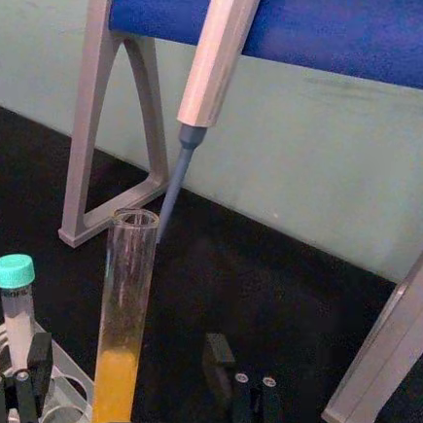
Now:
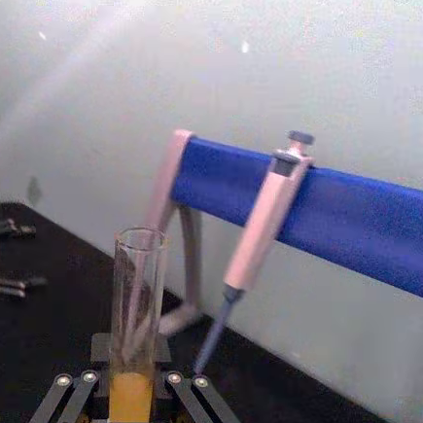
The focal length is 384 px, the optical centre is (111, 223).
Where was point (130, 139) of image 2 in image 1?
out of view
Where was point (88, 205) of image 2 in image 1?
[35, 78]
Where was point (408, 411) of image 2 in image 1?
[399, 259]
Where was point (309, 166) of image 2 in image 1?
out of view
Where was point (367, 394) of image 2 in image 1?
[354, 247]
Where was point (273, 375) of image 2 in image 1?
[251, 240]
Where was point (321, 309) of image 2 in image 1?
[305, 158]
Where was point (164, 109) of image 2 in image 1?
out of view
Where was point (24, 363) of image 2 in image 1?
out of view
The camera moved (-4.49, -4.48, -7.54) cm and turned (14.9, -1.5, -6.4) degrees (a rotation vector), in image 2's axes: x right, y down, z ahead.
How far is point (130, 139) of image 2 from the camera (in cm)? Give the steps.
Same point in image 1: out of view, so can't triangulate
Depth by eye ~ 61.3 cm
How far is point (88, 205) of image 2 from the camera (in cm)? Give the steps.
Same point in image 1: (35, 78)
Lens distortion: small
With the camera's turn undone = (35, 78) rotated by (-14.9, 1.5, 6.4) degrees = (60, 178)
Parallax in x = 60 - 88 = -28 px
Pixels from centre = 60 - 111 = -51 px
Depth = (focal length * move right - pixels from centre * move ahead) / parallax = (384 * (-4.49) - (-51) * (-7.54)) / (-28) = (-1724.16 - 384.54) / (-28) = -2108.7 / (-28) = 75.3 cm
